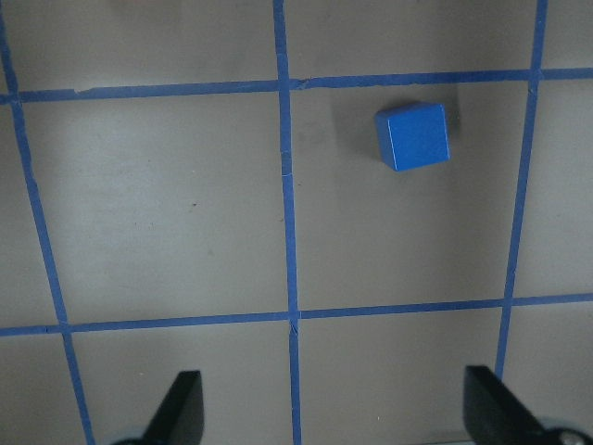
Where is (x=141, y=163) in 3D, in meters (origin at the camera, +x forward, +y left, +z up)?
(0.413, 0.150, 0.056)

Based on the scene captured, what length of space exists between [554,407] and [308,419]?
301mm

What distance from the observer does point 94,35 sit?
1.241 feet

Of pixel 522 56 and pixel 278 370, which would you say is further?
pixel 278 370

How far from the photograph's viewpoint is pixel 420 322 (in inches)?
18.86

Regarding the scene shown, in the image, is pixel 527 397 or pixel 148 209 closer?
pixel 148 209

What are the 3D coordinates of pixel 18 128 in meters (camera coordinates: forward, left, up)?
(0.398, 0.259, 0.087)

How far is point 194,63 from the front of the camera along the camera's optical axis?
38.9cm

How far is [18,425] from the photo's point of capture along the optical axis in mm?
495

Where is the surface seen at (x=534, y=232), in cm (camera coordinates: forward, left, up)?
(45.3, -24.8, -1.0)

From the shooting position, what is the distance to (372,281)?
0.461m

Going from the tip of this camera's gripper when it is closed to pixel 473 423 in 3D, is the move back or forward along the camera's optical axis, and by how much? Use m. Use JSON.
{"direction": "back", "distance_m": 0.022}

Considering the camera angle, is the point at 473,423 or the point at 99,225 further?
the point at 99,225

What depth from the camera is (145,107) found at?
39.8 cm

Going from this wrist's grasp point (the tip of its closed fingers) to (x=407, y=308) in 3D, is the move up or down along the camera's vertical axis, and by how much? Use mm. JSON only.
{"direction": "down", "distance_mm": 36}

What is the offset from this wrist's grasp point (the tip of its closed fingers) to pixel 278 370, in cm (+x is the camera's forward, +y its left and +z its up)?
(32.9, 3.4, -11.0)

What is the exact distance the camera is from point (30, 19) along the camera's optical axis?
0.372 m

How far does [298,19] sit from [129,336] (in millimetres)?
365

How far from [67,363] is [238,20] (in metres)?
0.401

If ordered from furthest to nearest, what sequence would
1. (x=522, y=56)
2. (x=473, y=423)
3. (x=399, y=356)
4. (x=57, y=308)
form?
(x=399, y=356) > (x=57, y=308) > (x=522, y=56) > (x=473, y=423)

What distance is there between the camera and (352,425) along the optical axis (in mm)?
516

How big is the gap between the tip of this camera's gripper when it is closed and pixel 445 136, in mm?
272

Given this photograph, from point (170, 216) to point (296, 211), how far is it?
12.5cm

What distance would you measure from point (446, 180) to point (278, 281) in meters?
0.200

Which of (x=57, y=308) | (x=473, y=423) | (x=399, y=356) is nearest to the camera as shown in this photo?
(x=473, y=423)

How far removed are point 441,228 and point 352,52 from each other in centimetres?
19.7

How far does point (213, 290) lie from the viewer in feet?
1.495
